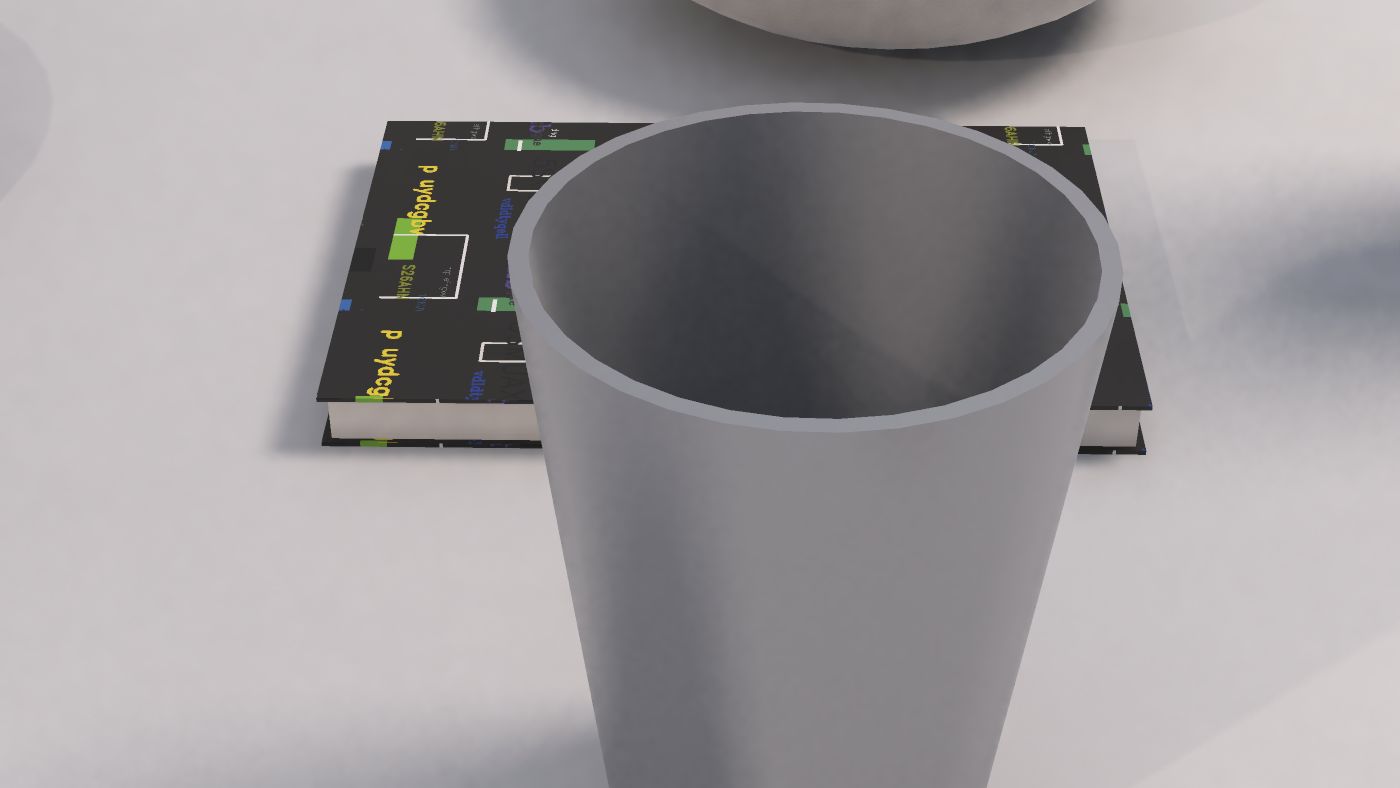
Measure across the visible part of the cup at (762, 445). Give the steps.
True size ≈ 7.7 cm
Endpoints: (542, 445), (1079, 445)
Size in the image = 1079 − 542 = 537 px
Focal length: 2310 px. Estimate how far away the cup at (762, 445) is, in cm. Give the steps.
Depth = focal length × true size ÷ size in the image = 2310 × 7.7 ÷ 537 = 33.1 cm
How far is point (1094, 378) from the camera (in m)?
0.325
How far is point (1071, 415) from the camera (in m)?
0.321
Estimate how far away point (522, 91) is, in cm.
61.2
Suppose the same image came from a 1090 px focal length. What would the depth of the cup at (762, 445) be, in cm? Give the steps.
Depth = focal length × true size ÷ size in the image = 1090 × 7.7 ÷ 537 = 15.6 cm
